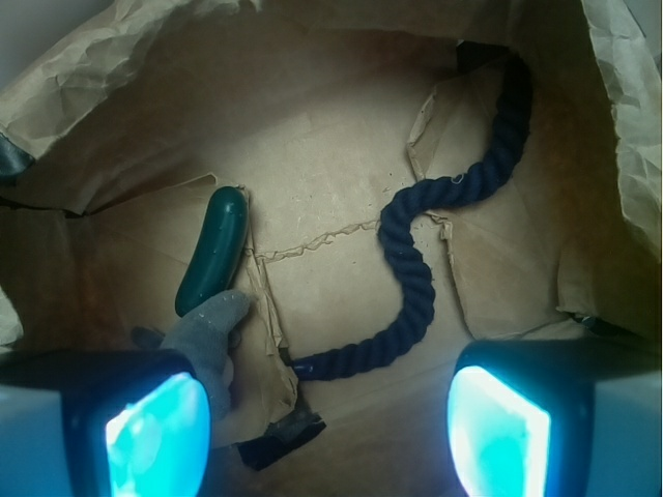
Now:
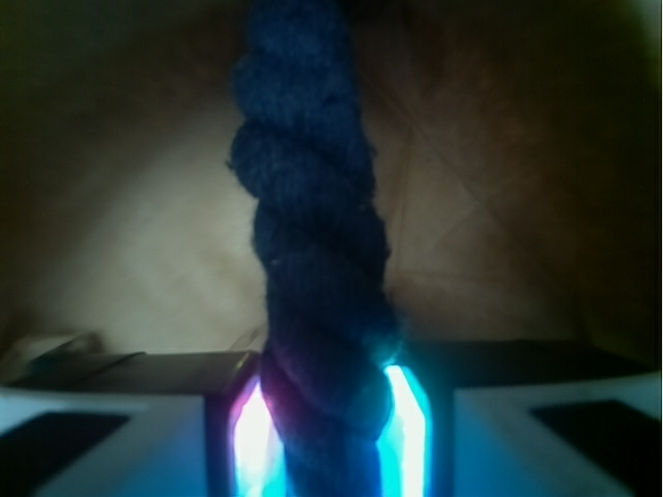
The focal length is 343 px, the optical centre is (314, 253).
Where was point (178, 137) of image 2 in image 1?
[348, 81]
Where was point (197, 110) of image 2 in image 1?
[367, 69]
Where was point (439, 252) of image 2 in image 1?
[482, 210]
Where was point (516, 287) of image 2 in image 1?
[518, 246]
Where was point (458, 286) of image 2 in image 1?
[486, 234]
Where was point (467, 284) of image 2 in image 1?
[492, 234]
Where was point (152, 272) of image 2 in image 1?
[298, 161]
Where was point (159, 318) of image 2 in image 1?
[291, 192]
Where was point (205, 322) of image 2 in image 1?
[322, 205]
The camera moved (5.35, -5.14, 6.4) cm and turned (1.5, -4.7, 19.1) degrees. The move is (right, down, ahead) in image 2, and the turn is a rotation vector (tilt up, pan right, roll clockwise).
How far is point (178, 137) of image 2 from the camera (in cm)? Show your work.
Same point in image 1: (348, 81)
Lens distortion: small
With the camera's turn undone = (348, 81) rotated by (-1.5, 4.7, -19.1) degrees = (319, 85)
Shift in x = 319 - 178 = 141 px
Pixels from centre = 319 - 314 = 5 px
Depth = (focal length · move right - pixels from centre · move ahead) / shift = (343 · 5.35 - 5 · 6.4) / 141 = (1835.05 - 32) / 141 = 1803.05 / 141 = 12.8 cm
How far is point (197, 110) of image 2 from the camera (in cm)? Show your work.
Same point in image 1: (367, 69)
Lens distortion: small
With the camera's turn undone = (367, 69) rotated by (-1.5, 4.7, -19.1) degrees = (333, 67)
Shift in x = 333 - 197 = 136 px
Pixels from centre = 333 - 314 = 19 px
Depth = (focal length · move right - pixels from centre · move ahead) / shift = (343 · 5.35 - 19 · 6.4) / 136 = (1835.05 - 121.6) / 136 = 1713.45 / 136 = 12.6 cm
